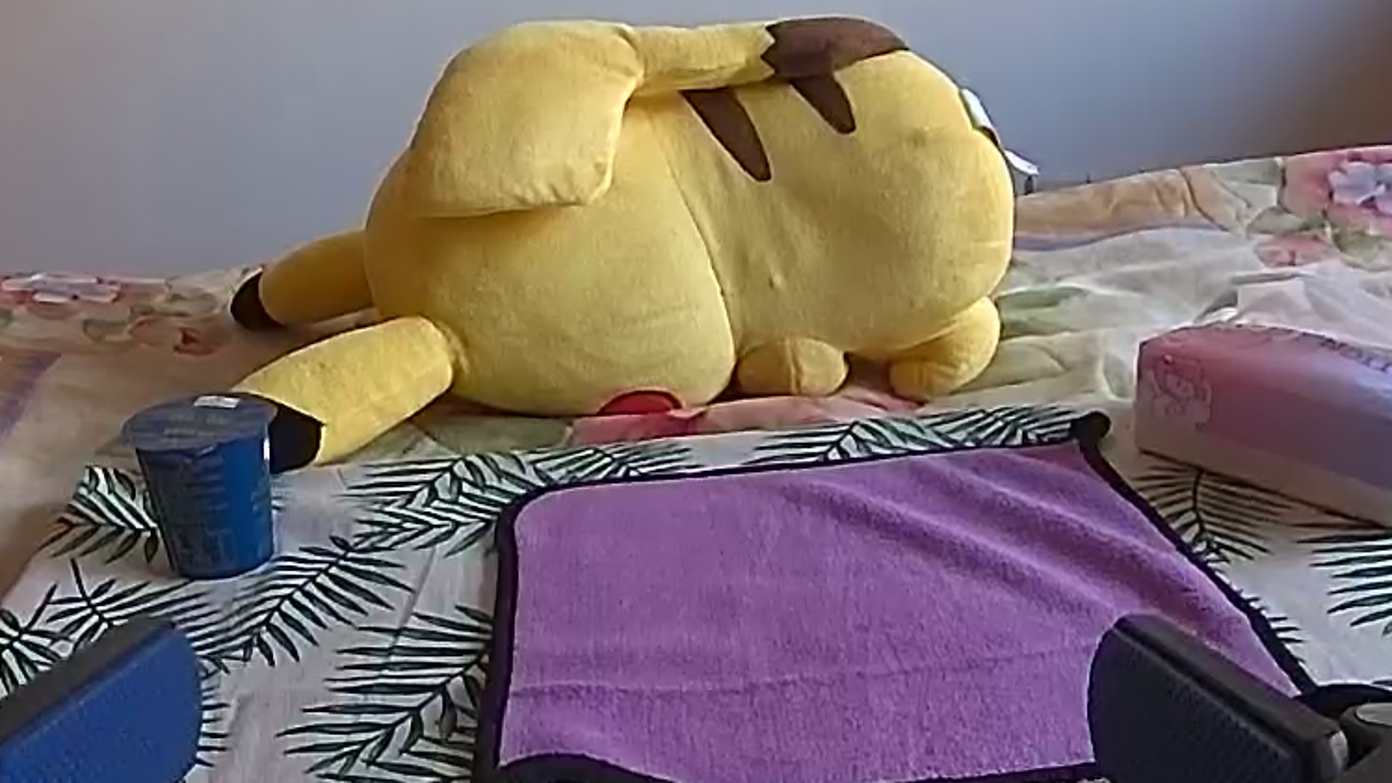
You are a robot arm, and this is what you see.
- To describe the yellow plush toy compared to the pink tissue pack in real life, which word is inaccurate, smaller or bigger?
1) smaller 2) bigger
- 1
- If the pink tissue pack tows the yellow plush toy behind it, which way is the pair heading in the image, right or left?
1) right 2) left
- 1
- After a left-right flip of the image, is the pink tissue pack to the right or left of the blue cup?
1) left 2) right
- 1
- Which half of the photo would a careless crop have to discard to lose the blue cup, left or right?
1) left 2) right
- 1
